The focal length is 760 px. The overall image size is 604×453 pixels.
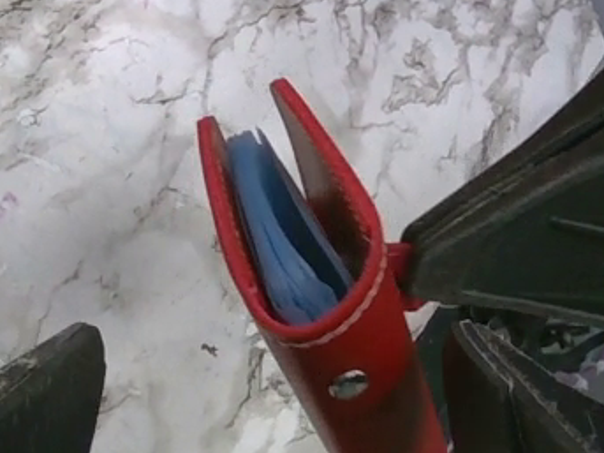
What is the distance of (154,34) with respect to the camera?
334 mm

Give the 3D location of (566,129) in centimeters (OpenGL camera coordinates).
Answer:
(6.2, 2.3, -17.9)

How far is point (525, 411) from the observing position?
9.7cm

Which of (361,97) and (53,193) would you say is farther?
(361,97)

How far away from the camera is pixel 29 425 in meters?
0.105

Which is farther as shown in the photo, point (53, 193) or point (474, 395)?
point (53, 193)

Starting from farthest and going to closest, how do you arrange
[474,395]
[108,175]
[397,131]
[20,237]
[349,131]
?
1. [397,131]
2. [349,131]
3. [108,175]
4. [20,237]
5. [474,395]

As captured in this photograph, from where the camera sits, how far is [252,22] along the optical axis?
1.237 feet

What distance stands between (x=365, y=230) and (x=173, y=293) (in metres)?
0.202

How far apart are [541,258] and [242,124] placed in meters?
0.210

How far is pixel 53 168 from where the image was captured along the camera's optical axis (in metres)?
0.292

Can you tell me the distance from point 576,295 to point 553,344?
376mm

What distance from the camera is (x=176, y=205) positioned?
0.330 m

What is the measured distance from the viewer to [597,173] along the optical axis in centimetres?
16.8

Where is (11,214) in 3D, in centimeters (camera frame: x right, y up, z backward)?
(-10.5, 0.4, -27.8)

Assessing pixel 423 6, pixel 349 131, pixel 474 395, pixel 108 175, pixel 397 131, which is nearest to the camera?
pixel 474 395

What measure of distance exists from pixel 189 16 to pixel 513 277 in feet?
0.737

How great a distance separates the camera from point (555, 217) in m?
0.174

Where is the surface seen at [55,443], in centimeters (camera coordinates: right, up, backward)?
(-3.7, -3.3, -11.5)

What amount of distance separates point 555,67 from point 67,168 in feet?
1.443

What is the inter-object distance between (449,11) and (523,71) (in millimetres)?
98

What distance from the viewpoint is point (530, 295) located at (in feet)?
0.601
